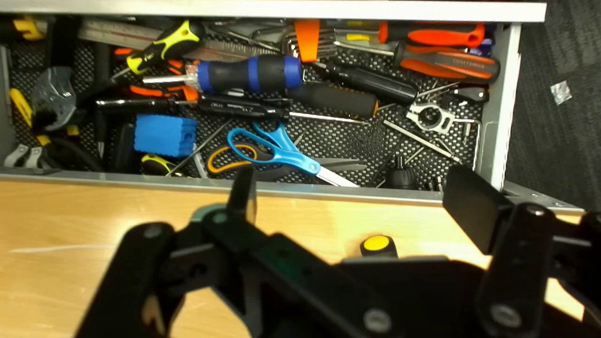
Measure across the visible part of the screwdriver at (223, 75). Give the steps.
True size ≈ 18.8 cm
Opposite edges: (142, 80), (302, 71)
Apparent size = √((302 − 142)² + (80 − 71)²) = 160 px
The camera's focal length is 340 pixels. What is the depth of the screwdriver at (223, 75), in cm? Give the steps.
Distance from the camera = focal length × true size ÷ apparent size = 340 × 18.8 ÷ 160 = 40.0 cm
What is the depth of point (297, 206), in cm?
31.5
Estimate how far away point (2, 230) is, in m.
0.344
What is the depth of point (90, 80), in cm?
43.6
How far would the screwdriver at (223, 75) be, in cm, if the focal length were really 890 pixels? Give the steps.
Distance from the camera = focal length × true size ÷ apparent size = 890 × 18.8 ÷ 160 = 104.6 cm
